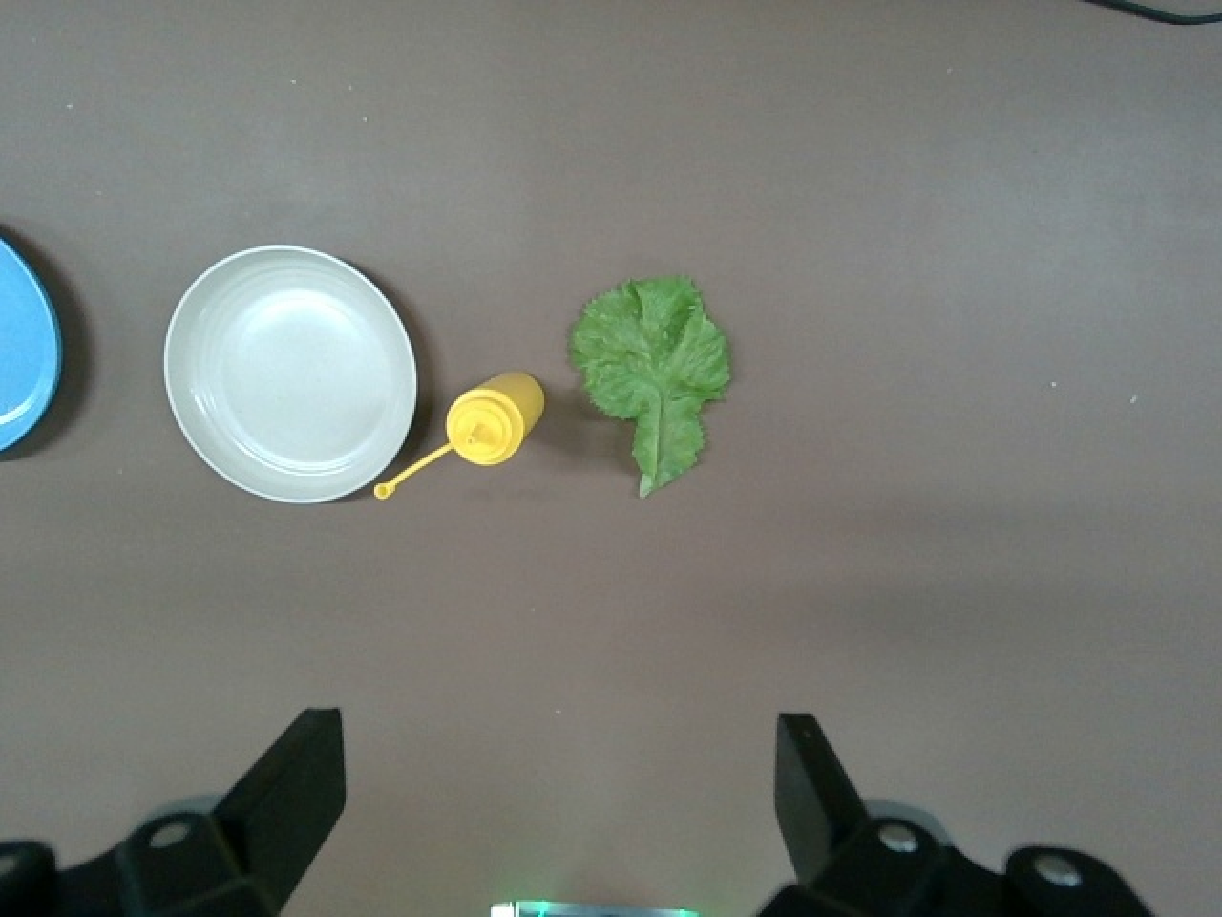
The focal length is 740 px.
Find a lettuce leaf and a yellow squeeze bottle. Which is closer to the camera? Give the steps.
Lettuce leaf: pixel (646, 352), depth ≈ 56.3 cm
Yellow squeeze bottle: pixel (493, 415), depth ≈ 43.6 cm
Compare the depths: 43.6 < 56.3
Closer: yellow squeeze bottle
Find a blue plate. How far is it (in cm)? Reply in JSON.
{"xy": [31, 354], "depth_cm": 57.9}
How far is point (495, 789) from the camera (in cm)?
66.0
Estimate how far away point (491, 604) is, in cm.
62.4
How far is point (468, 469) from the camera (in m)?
0.601
